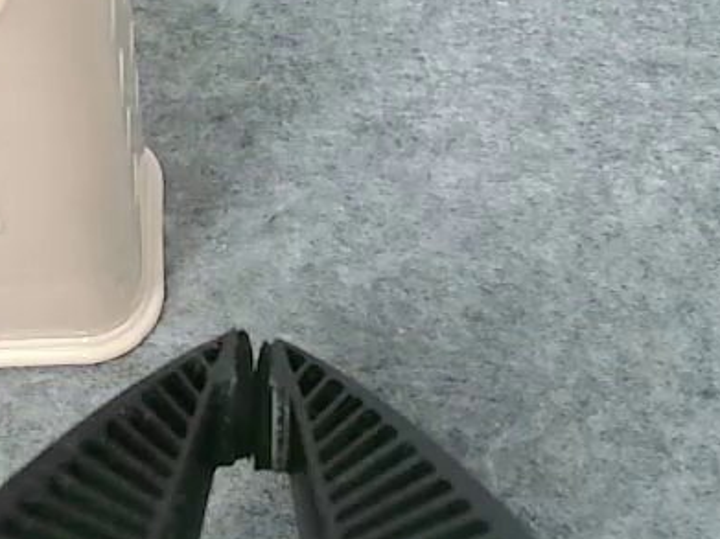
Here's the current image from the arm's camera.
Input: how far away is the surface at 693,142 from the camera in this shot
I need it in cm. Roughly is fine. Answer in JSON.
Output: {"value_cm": 24}
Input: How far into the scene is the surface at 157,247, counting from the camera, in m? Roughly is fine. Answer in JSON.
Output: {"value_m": 0.20}
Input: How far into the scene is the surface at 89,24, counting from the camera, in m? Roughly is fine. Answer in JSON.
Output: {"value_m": 0.12}
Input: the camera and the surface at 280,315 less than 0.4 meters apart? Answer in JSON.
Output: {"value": true}
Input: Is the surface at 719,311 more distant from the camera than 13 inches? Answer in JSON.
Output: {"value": false}
